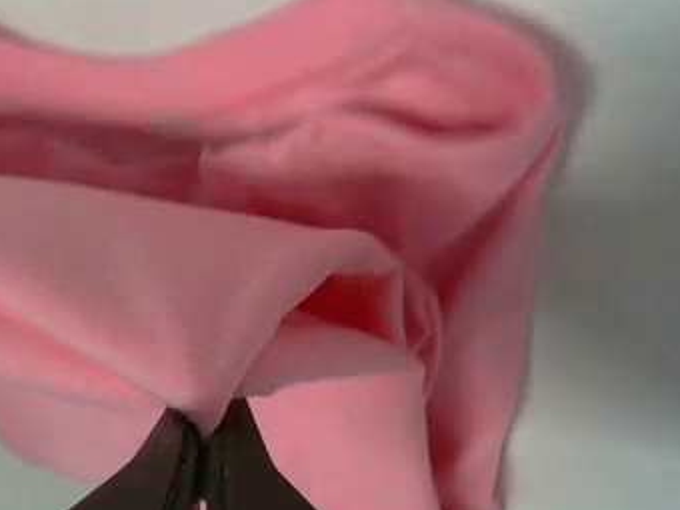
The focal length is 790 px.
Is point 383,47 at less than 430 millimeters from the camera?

yes

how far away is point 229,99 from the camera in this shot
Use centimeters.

21 centimeters

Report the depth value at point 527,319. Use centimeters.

21 centimeters

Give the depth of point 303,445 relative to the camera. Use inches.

9 inches

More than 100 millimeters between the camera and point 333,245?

yes

